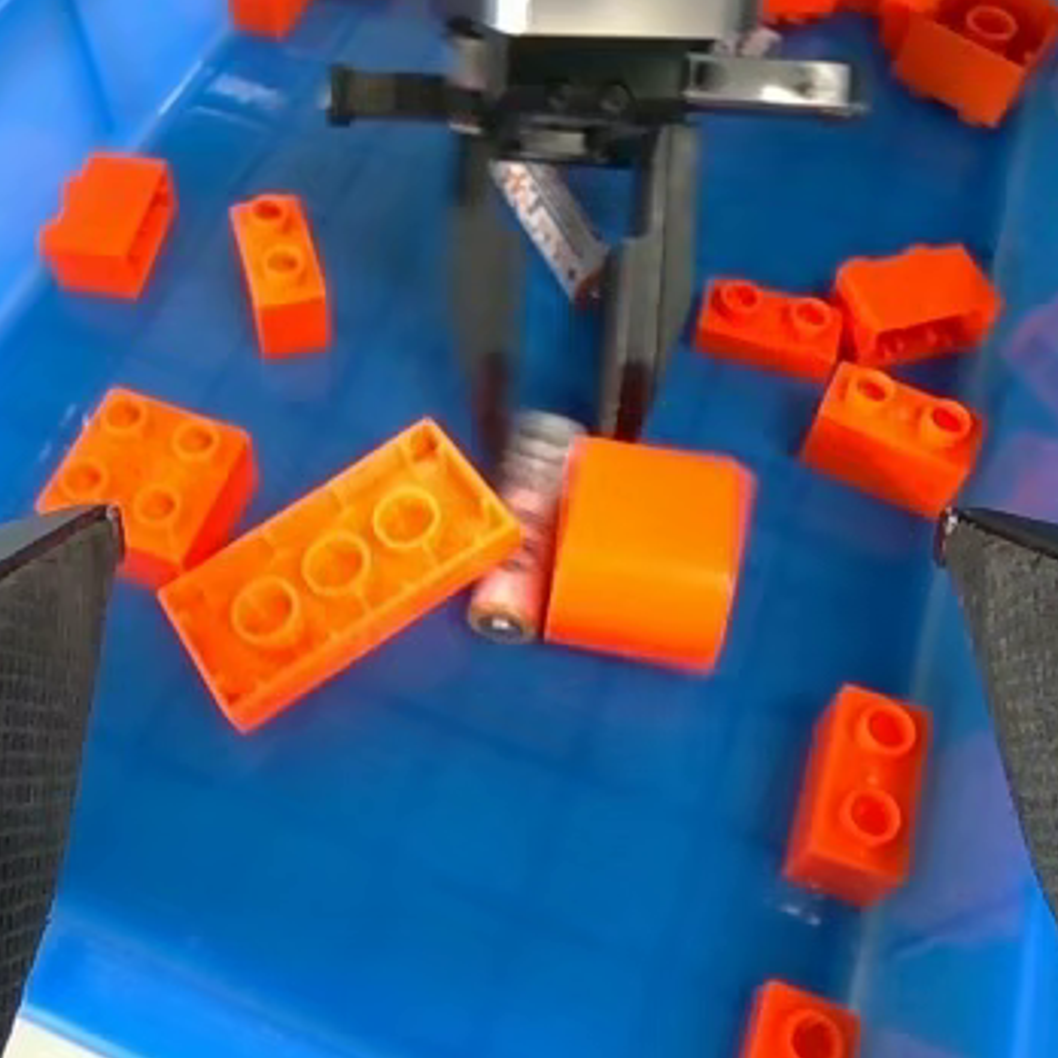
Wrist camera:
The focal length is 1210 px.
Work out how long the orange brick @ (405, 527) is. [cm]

6.1cm

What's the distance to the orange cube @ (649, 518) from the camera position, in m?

0.206m

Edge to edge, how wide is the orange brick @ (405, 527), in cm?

3.1cm

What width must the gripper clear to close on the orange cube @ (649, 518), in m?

0.030m

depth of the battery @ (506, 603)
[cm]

21.6cm

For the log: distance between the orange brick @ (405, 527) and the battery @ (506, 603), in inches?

0.9in

